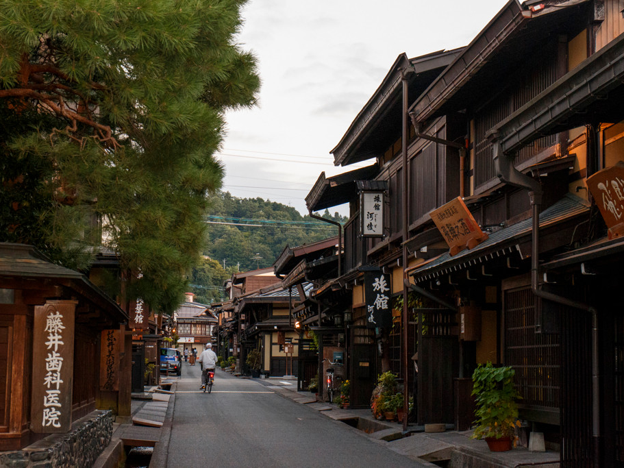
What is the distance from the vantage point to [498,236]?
12.8 meters

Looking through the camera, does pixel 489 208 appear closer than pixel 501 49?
No

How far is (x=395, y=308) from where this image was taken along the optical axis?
20282mm

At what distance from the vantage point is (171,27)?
9.84 meters

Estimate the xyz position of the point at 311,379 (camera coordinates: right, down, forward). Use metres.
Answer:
(-0.03, 6.86, 35.31)

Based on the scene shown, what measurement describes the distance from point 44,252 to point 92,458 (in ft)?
11.4

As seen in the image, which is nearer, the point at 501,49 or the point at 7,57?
the point at 7,57

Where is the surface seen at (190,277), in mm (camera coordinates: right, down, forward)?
(-2333, 826, 14329)

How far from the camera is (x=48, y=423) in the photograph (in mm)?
9124

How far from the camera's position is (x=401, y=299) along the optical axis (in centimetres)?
1947

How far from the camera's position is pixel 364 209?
865 inches

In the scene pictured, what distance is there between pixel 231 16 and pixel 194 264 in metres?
4.23

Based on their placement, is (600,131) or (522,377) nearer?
(600,131)

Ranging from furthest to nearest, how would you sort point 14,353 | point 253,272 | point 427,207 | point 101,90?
point 253,272 → point 427,207 → point 101,90 → point 14,353

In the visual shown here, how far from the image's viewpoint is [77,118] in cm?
1101

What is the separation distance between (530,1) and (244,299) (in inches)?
1769

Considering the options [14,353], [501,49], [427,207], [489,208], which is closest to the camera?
[14,353]

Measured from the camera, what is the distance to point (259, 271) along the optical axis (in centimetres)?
7304

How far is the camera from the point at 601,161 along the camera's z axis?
10558 millimetres

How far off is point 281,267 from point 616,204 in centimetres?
3346

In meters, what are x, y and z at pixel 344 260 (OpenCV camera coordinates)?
(1.26, 1.02, 29.30)

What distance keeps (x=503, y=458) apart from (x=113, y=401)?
11.8 meters

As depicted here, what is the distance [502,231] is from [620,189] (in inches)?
202
